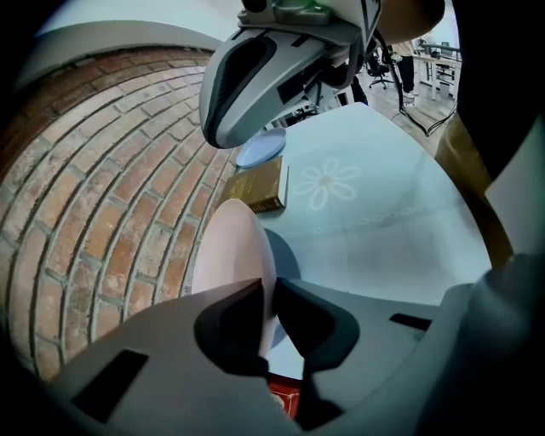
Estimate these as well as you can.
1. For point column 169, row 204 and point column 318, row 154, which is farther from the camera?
Point column 318, row 154 lies farther out.
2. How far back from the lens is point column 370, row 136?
Close to 29.9 centimetres.
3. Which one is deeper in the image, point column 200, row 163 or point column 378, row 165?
Probably point column 200, row 163.
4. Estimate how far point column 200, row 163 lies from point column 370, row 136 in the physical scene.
About 57.2 centimetres apart.
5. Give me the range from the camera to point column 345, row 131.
It's 36.3 centimetres away.
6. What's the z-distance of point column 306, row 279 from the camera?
Somewhere near 21.8 centimetres.
